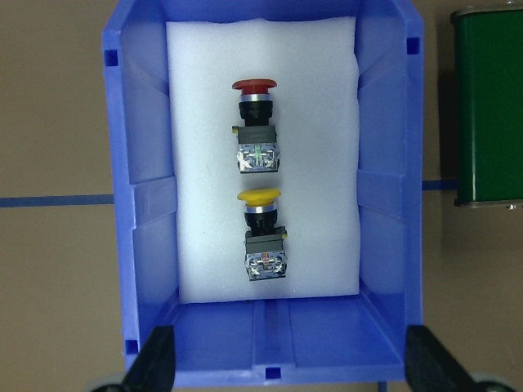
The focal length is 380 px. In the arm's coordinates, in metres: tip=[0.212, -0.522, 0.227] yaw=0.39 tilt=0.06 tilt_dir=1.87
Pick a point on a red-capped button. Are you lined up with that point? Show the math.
Red-capped button: pixel (249, 86)
Where the gripper would land: (278, 253)
Error right in the image ≈ -0.021 m
Error up in the image ≈ 0.142 m
Image right, in the arm's axes = (cos(yaw), sin(yaw)) = (cos(0.39), sin(0.39)) = (0.925, 0.380)
Image up, in the arm's axes = (-sin(yaw), cos(yaw)) = (-0.380, 0.925)
Move = error right · image right + error up · image up = -0.021 · (0.925, 0.380) + 0.142 · (-0.380, 0.925) = (-0.073, 0.123) m
Goal = tip + move = (0.212, -0.522) + (-0.073, 0.123) = (0.139, -0.399) m
Distance to move = √((-0.073)² + 0.123²) = 0.143 m
Lined up (within 0.02 m)? 0.143 ≥ 0.02, so no
